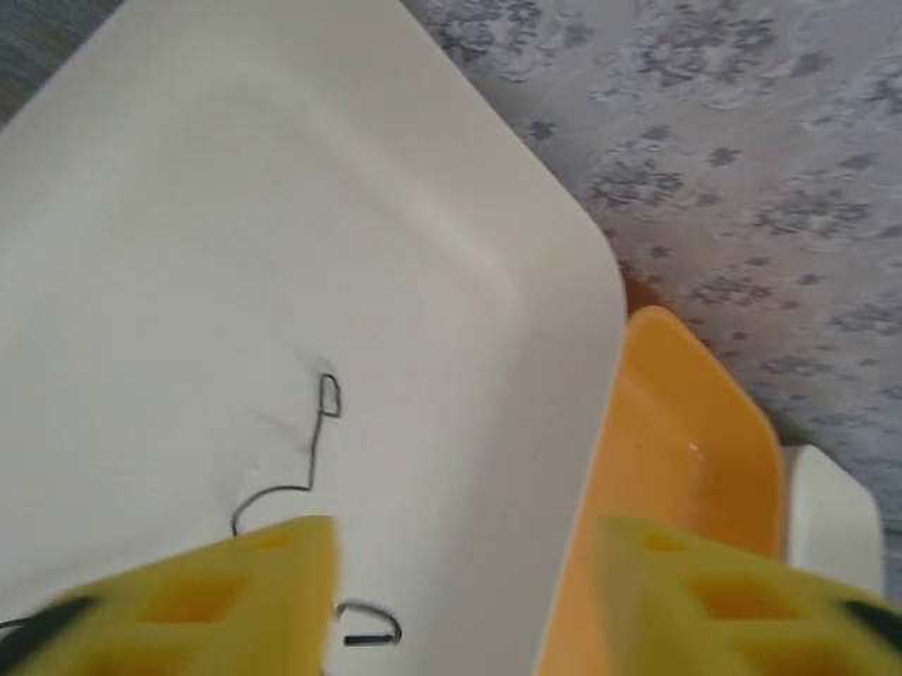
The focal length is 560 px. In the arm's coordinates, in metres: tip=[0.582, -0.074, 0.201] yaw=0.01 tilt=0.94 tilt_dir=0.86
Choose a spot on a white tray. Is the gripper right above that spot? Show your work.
White tray: at (261, 193)
Going straight down, the gripper lands at: (180, 492)
Error right in the image: about 0.020 m
Error up in the image: about 0.134 m
Image right, in the arm's axes = (cos(yaw), sin(yaw)) = (cos(0.01), sin(0.01)) = (1.000, 0.010)
Image up, in the arm's axes = (-sin(yaw), cos(yaw)) = (-0.010, 1.000)
Move = error right * image right + error up * image up = 0.020 * (1.000, 0.010) + 0.134 * (-0.010, 1.000) = (0.019, 0.134) m
Target = tip + move = (0.582, -0.074) + (0.019, 0.134) = (0.601, 0.060) m
Length of the move = sqrt(0.019^2 + 0.134^2) = 0.135 m
Lined up (within 0.02 m)? 0.135 >= 0.02, so no
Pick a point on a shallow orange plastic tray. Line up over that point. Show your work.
Shallow orange plastic tray: at (691, 461)
Going straight down, the gripper lands at: (180, 492)
Error right in the image: about 0.400 m
Error up in the image: about 0.010 m
Image right, in the arm's axes = (cos(yaw), sin(yaw)) = (cos(0.01), sin(0.01)) = (1.000, 0.010)
Image up, in the arm's axes = (-sin(yaw), cos(yaw)) = (-0.010, 1.000)
Move = error right * image right + error up * image up = 0.400 * (1.000, 0.010) + 0.010 * (-0.010, 1.000) = (0.400, 0.014) m
Target = tip + move = (0.582, -0.074) + (0.400, 0.014) = (0.982, -0.060) m
Length of the move = sqrt(0.400^2 + 0.014^2) = 0.400 m
Lined up before the move (within 0.02 m)? 0.400 >= 0.02, so no
